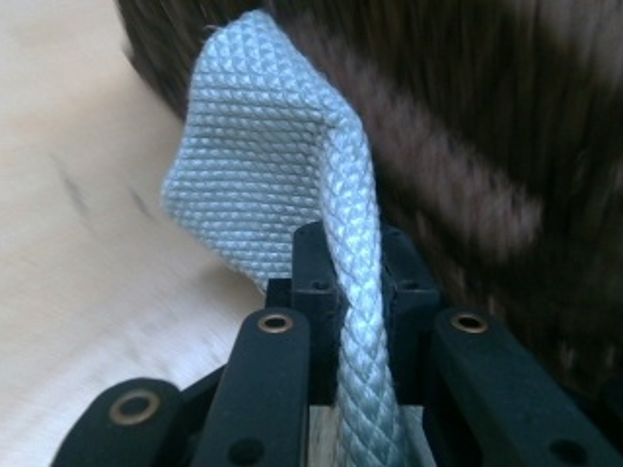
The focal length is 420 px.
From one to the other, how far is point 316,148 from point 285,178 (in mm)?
14

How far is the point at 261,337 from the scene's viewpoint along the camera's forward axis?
69 millimetres

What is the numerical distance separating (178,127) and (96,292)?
0.265ft

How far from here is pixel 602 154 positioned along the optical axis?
0.077 meters

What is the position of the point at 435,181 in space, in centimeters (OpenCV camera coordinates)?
(3.2, -1.3, 11.1)

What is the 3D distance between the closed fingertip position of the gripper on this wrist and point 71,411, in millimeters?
101

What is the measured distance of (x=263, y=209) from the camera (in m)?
0.114

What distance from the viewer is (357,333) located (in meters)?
0.079

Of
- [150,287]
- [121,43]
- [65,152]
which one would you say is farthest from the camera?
[121,43]

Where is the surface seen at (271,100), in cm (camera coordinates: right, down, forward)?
(-0.9, -2.9, 9.2)

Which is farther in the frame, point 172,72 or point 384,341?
point 172,72

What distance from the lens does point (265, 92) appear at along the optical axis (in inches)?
3.61

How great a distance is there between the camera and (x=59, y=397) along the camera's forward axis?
0.134 meters

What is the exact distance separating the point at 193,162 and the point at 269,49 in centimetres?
3.3

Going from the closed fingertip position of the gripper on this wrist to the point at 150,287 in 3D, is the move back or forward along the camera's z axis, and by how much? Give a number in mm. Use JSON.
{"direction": "forward", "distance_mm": 41}

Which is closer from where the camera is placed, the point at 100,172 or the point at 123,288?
the point at 123,288

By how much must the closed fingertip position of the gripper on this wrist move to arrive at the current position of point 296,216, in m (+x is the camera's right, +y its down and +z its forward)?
(-0.012, -0.011, 0.002)

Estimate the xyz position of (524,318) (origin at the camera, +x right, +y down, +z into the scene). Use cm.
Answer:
(5.6, 2.2, 11.3)

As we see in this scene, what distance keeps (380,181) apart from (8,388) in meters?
0.135

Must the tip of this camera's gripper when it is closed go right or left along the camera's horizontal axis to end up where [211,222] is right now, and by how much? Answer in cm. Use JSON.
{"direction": "left", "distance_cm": 3.6}

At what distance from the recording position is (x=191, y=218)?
11.7cm

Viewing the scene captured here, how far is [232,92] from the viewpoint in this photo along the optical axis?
9.2 centimetres

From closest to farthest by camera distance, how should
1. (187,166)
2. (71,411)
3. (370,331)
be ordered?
(370,331) → (187,166) → (71,411)

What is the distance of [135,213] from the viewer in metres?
0.167

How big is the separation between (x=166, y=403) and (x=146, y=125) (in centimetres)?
15.7

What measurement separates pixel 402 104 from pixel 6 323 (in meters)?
0.148

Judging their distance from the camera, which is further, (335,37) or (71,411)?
(71,411)
